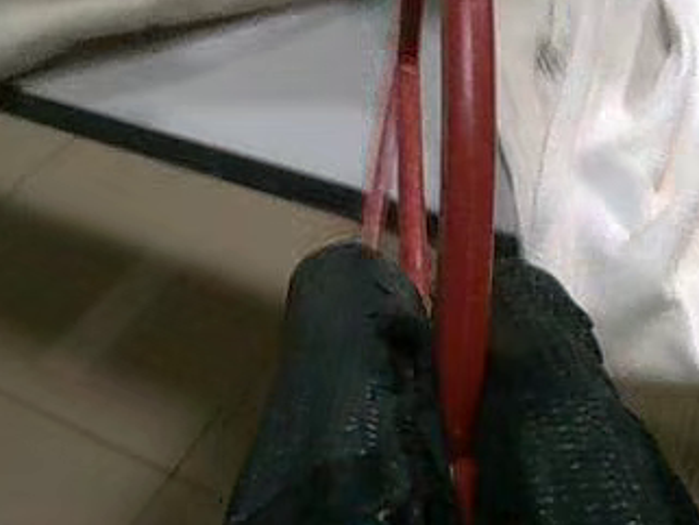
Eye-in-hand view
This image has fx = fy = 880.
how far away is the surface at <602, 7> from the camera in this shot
Approx. 34.5 cm
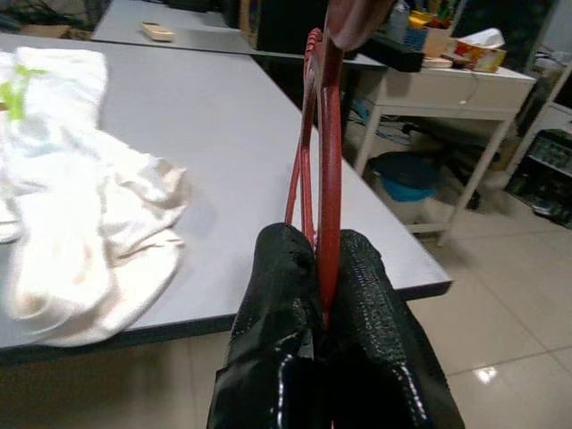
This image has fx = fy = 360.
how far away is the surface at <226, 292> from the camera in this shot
Approx. 24.2 cm
